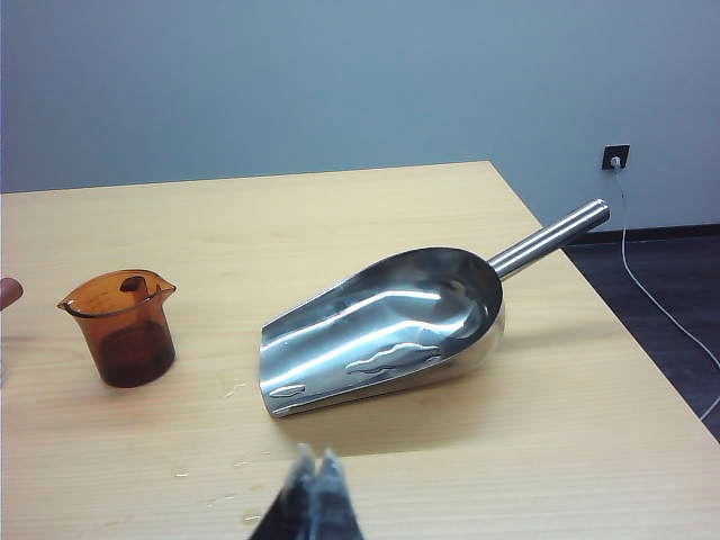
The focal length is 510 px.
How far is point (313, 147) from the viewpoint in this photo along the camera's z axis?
1.828 metres

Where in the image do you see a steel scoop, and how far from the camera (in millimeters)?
[388, 324], 359 millimeters

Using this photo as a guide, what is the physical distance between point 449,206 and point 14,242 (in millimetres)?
482

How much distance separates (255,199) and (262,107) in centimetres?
121.5

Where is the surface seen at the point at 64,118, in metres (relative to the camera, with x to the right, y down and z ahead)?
(-1.003, -0.497, 1.708)

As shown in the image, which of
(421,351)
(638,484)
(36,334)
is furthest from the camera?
(36,334)

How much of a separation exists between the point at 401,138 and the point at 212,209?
4.352 feet

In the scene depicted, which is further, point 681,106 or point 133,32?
point 681,106

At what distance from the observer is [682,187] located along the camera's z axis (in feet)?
6.647

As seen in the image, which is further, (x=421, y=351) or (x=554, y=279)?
(x=554, y=279)

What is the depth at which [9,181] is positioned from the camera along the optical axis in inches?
71.31

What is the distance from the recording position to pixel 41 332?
1.345 feet

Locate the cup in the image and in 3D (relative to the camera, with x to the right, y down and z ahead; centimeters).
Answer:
(119, 326), at (-15.7, 3.7, 32.7)

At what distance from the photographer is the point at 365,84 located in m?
1.731

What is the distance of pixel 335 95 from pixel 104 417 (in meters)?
1.574

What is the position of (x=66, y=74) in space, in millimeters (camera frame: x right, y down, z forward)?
(-956, -618, 1638)

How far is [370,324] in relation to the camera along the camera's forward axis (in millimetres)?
359

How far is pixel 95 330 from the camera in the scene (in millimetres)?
325

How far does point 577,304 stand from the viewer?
40.5cm
